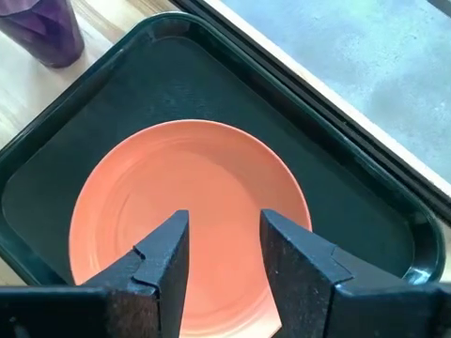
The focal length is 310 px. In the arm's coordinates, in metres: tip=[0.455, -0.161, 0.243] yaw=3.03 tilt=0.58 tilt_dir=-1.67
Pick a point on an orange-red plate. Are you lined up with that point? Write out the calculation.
Orange-red plate: pixel (192, 165)
Going straight down, the gripper lands at: (211, 233)
Offset right in the picture ≈ -0.022 m
Offset up in the picture ≈ 0.077 m
Picture right, in the arm's axes = (cos(yaw), sin(yaw)) = (cos(3.03), sin(3.03)) = (-0.994, 0.111)
Picture up, in the arm's axes = (-sin(yaw), cos(yaw)) = (-0.111, -0.994)
Move = offset right × picture right + offset up × picture up = -0.022 × (-0.994, 0.111) + 0.077 × (-0.111, -0.994) = (0.013, -0.079) m
New position = tip + move = (0.455, -0.161) + (0.013, -0.079) = (0.468, -0.240) m
Length of the move = √(0.013² + (-0.079)²) = 0.080 m
Lined up (within 0.02 m)? 0.080 ≥ 0.02, so no
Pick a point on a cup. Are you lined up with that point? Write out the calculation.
Cup: pixel (38, 22)
Going straight down, the gripper lands at: (211, 233)
Offset right in the picture ≈ -0.169 m
Offset up in the picture ≈ 0.199 m
Picture right, in the arm's axes = (cos(yaw), sin(yaw)) = (cos(3.03), sin(3.03)) = (-0.994, 0.111)
Picture up, in the arm's axes = (-sin(yaw), cos(yaw)) = (-0.111, -0.994)
Move = offset right × picture right + offset up × picture up = -0.169 × (-0.994, 0.111) + 0.199 × (-0.111, -0.994) = (0.146, -0.217) m
New position = tip + move = (0.455, -0.161) + (0.146, -0.217) = (0.601, -0.378) m
Length of the move = √(0.146² + (-0.217)²) = 0.262 m
Lined up (within 0.02 m)? 0.262 ≥ 0.02, so no
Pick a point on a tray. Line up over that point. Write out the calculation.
Tray: pixel (173, 74)
Going straight down, the gripper lands at: (211, 233)
Offset right in the picture ≈ -0.046 m
Offset up in the picture ≈ 0.195 m
Picture right, in the arm's axes = (cos(yaw), sin(yaw)) = (cos(3.03), sin(3.03)) = (-0.994, 0.111)
Picture up, in the arm's axes = (-sin(yaw), cos(yaw)) = (-0.111, -0.994)
Move = offset right × picture right + offset up × picture up = -0.046 × (-0.994, 0.111) + 0.195 × (-0.111, -0.994) = (0.024, -0.199) m
New position = tip + move = (0.455, -0.161) + (0.024, -0.199) = (0.479, -0.360) m
Length of the move = √(0.024² + (-0.199)²) = 0.200 m
Lined up to begin with (within 0.02 m)? 0.200 ≥ 0.02, so no
